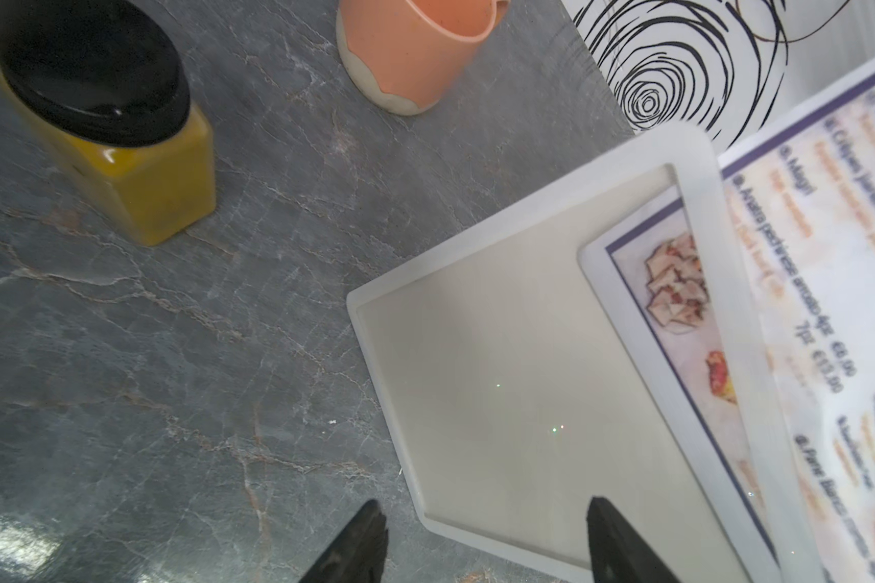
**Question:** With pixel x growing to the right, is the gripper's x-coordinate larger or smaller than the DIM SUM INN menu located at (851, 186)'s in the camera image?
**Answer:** smaller

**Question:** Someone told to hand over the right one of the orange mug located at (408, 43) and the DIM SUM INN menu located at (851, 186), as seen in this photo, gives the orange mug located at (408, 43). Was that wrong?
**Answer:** yes

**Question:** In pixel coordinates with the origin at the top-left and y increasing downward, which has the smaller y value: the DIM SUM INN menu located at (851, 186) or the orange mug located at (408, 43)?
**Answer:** the orange mug

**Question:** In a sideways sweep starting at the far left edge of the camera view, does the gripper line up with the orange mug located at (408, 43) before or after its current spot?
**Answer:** before

